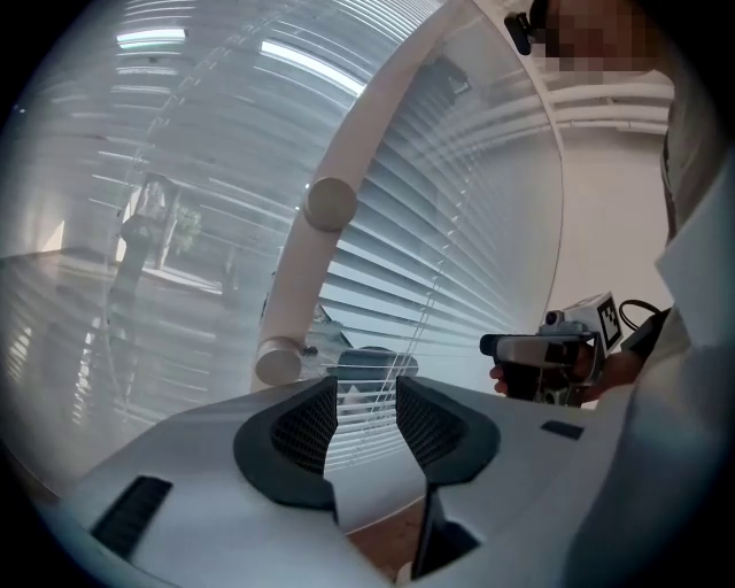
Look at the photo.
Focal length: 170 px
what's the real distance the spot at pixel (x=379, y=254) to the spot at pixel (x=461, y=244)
Roughly 0.149 meters.
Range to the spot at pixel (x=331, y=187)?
That's 0.094 meters.
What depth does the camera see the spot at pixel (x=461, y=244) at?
Around 0.242 meters.
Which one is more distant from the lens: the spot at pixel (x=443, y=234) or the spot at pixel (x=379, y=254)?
The spot at pixel (x=443, y=234).
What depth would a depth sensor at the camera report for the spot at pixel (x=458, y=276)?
It's about 0.256 meters away.
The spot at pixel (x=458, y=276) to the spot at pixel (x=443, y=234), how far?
0.076 meters or so.
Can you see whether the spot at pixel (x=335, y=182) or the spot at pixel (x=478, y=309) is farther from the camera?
The spot at pixel (x=478, y=309) is farther.
